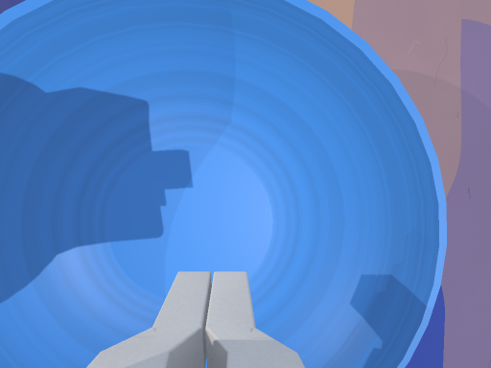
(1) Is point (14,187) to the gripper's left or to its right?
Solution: left
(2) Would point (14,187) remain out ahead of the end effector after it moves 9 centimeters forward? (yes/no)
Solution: No
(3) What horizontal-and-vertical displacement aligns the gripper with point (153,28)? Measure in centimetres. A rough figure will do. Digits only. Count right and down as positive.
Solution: [-2, -7]
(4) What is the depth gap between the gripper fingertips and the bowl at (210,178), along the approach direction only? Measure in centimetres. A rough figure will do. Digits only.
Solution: 7
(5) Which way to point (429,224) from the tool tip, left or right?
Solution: right
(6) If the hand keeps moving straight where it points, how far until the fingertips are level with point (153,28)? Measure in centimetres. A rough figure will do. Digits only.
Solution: 5
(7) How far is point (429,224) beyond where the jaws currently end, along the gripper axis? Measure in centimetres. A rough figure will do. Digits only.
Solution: 3
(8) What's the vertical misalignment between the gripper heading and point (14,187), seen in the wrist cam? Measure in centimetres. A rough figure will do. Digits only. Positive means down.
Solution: -2
